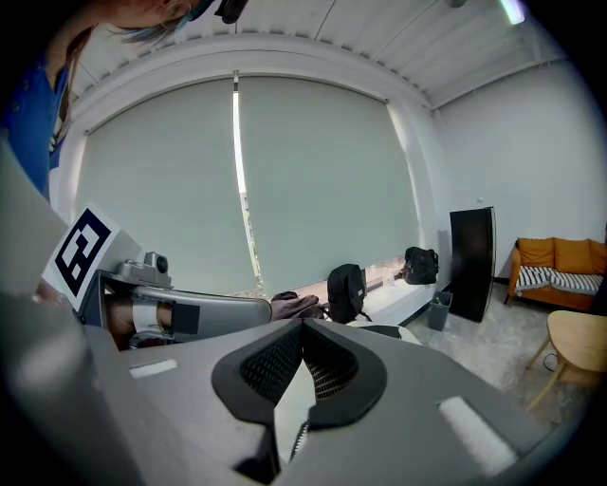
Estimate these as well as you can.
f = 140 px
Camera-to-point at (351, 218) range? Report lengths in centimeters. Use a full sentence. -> From the lens, the point at (351, 218) is about 110.0cm away.
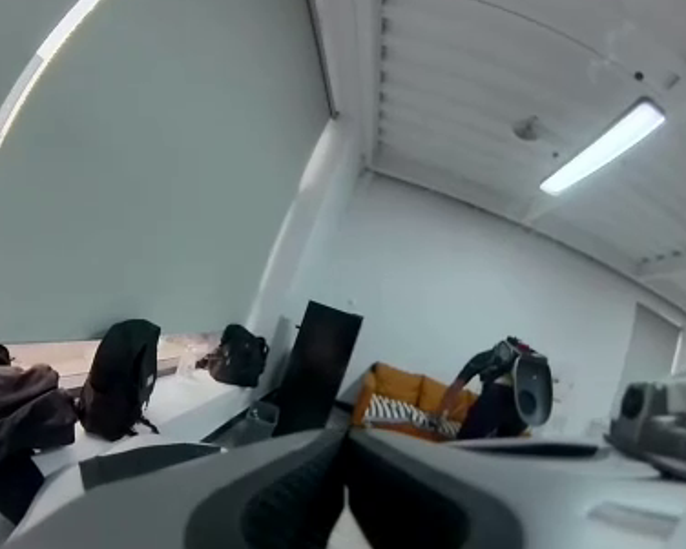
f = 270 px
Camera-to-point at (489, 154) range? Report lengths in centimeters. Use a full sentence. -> From the lens, the point at (489, 154) is about 238.8cm away.
